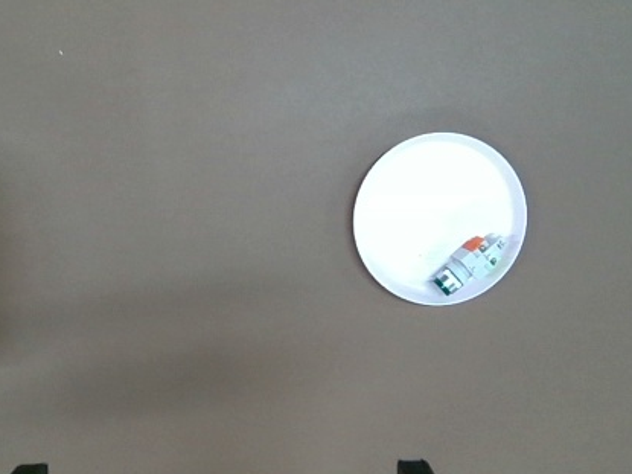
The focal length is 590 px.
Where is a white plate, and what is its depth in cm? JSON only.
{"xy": [443, 188], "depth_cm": 63.4}
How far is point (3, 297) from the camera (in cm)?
66.4
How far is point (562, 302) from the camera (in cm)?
65.2
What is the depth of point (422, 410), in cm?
67.2
